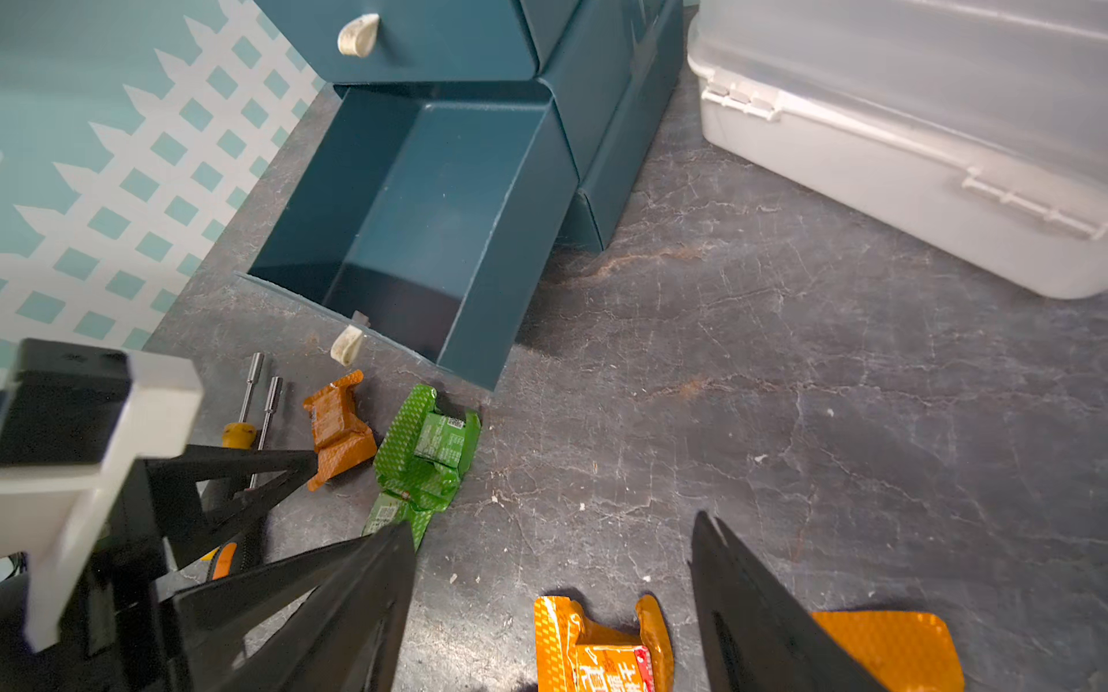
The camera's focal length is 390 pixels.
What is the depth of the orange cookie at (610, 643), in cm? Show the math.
Actual span ≈ 7.5 cm
Edge pixels: (537, 644), (671, 643)
Span in the image = √((671 - 537)² + (644 - 643)²) = 134 px
Distance from the camera = focal length · actual span / span in the image = 390 · 7.5 / 134 = 21.8 cm
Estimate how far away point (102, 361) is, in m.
0.138
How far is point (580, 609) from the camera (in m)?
0.230
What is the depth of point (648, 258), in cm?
31.2
